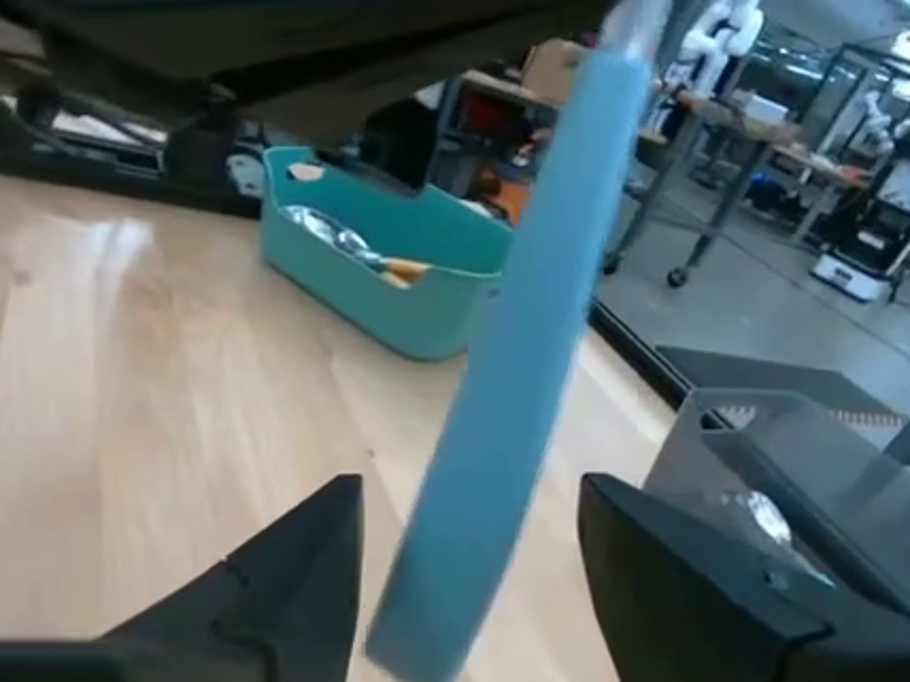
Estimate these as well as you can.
To get the light blue handle at (517, 334) straight ahead of the gripper, up or down in its camera view?
Answer:
up
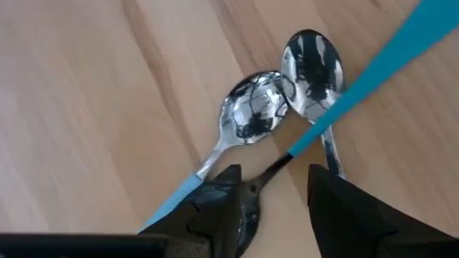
To get the blue-handled utensil at (403, 37) straight ahead of the gripper, up or down in its camera view?
Answer:
up
